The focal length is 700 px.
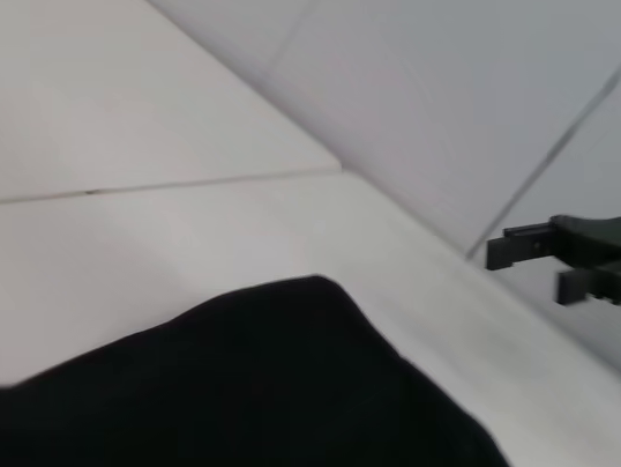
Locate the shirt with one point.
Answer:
(257, 402)

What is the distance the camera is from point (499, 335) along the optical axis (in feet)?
2.386

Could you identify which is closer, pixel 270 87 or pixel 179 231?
pixel 179 231

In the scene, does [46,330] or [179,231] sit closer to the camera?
[46,330]

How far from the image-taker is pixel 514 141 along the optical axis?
0.846 meters

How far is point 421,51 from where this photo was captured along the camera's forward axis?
2.880 feet

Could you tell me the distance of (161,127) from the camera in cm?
68.2

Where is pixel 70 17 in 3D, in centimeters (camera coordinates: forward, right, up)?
(78.9, -26.7, 24.0)

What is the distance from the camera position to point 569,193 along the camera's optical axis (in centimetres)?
82.8

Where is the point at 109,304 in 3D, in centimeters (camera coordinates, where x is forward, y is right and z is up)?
(42.2, -12.0, -4.2)

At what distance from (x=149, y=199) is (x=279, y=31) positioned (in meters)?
0.484

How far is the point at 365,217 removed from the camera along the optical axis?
80.5 centimetres

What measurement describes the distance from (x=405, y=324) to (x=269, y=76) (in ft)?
1.589

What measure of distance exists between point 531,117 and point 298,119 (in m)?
0.312

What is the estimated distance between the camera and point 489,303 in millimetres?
795

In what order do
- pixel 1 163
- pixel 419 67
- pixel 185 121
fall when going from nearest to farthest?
pixel 1 163 < pixel 185 121 < pixel 419 67

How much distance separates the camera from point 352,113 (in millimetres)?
934

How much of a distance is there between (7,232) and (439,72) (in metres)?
0.597
